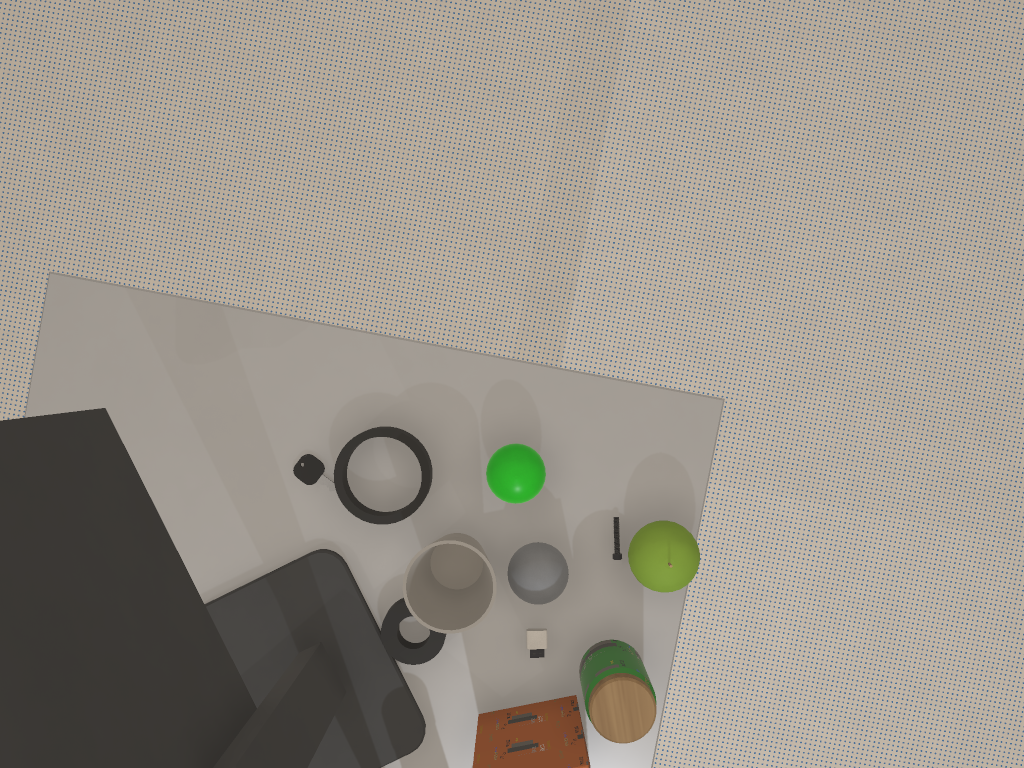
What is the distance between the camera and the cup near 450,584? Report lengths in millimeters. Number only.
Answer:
892
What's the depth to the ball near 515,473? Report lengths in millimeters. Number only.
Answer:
836
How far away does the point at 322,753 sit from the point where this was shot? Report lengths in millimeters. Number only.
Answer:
892
